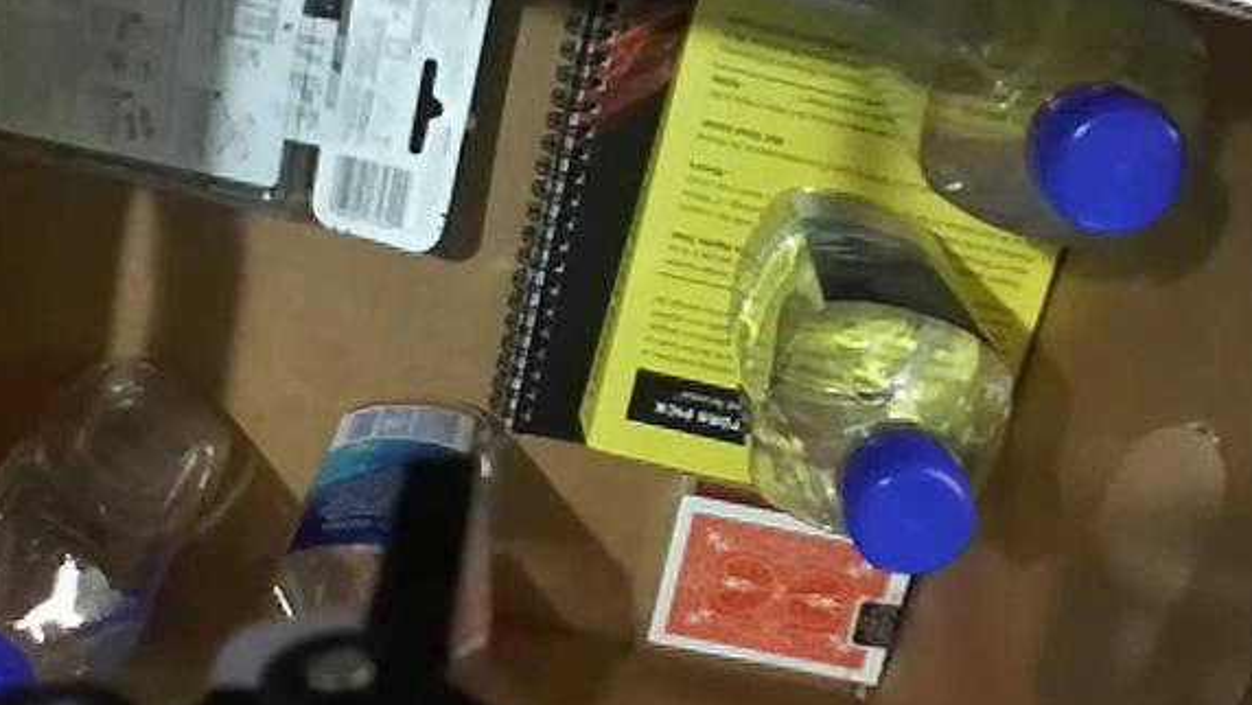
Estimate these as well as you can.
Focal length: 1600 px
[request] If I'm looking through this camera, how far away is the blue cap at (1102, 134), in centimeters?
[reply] 32.7 cm
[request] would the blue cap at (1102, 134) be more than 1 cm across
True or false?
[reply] true
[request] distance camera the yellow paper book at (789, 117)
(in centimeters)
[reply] 51.3 cm
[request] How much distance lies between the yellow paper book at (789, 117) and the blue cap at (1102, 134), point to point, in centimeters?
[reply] 19.5 cm
